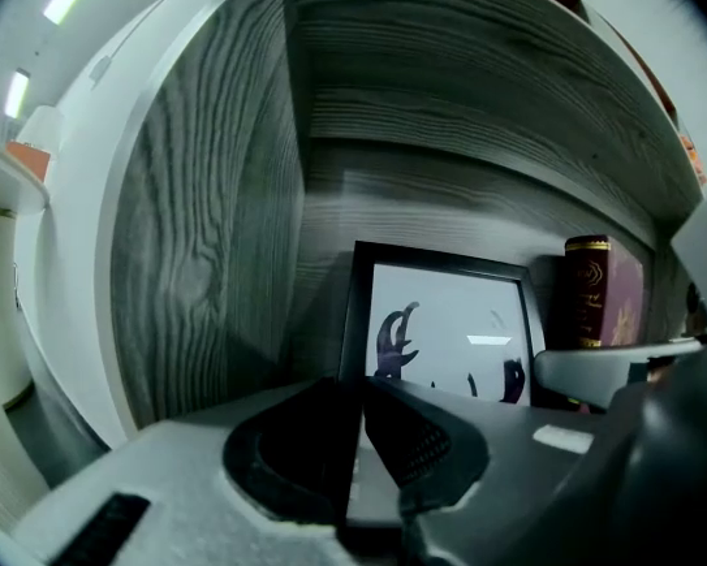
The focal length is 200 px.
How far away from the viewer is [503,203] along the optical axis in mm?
150

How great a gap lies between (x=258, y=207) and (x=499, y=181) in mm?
200

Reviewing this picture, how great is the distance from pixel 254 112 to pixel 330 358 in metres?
0.170

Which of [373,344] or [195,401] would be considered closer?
[195,401]

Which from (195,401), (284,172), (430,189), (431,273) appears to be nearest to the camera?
(195,401)

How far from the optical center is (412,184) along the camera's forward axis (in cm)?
15.2

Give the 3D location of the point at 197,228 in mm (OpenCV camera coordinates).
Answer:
(-49, -18, 51)

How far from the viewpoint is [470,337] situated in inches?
4.74

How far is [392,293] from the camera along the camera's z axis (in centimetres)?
12.8

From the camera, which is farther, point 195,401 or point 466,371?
point 466,371

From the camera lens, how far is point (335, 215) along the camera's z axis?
0.155 meters

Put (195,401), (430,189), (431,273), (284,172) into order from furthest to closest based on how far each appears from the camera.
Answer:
1. (430,189)
2. (431,273)
3. (284,172)
4. (195,401)

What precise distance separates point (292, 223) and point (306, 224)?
0.066ft

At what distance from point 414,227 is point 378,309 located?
77mm

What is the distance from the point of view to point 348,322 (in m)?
0.120

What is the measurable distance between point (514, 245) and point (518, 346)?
9.0cm

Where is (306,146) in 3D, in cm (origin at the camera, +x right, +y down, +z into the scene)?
(-3.7, -11.1, 13.9)

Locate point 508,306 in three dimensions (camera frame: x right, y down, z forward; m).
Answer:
(0.125, 0.018, 0.136)

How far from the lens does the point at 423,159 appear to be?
0.493 feet

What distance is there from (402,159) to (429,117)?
1.74 inches

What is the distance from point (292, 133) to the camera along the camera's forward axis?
0.108 m

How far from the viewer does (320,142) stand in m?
0.148

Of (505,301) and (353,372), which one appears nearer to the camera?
(353,372)
